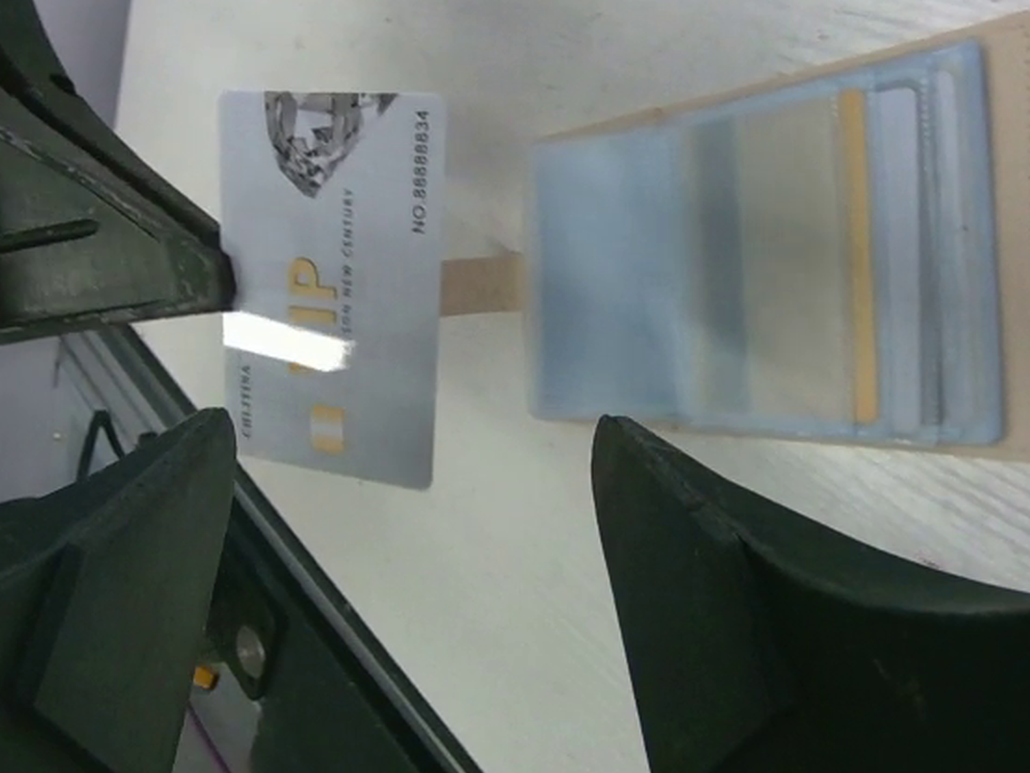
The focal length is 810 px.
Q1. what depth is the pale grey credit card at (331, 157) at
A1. Its depth is about 17.1 cm.

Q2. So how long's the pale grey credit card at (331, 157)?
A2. That's around 8.4 cm.

